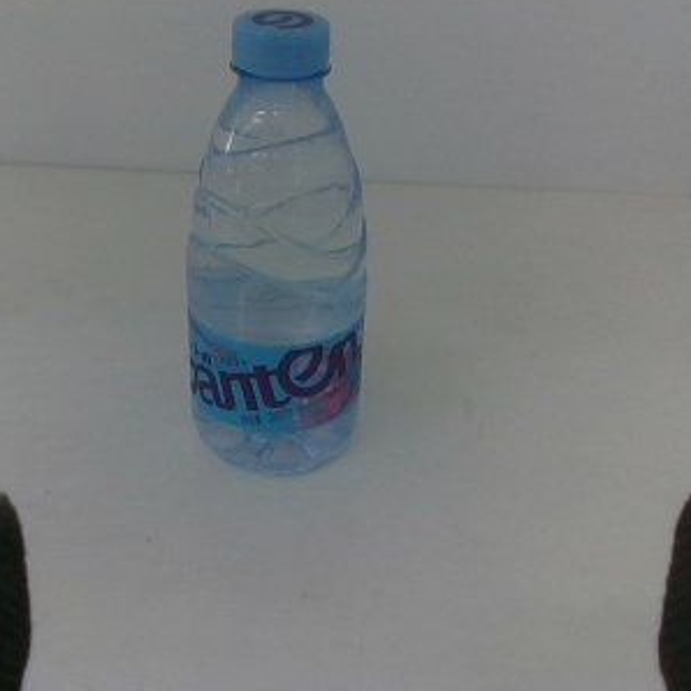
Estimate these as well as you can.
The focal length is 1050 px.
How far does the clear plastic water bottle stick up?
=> 16.5 cm
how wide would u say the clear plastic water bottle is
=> 6.1 cm
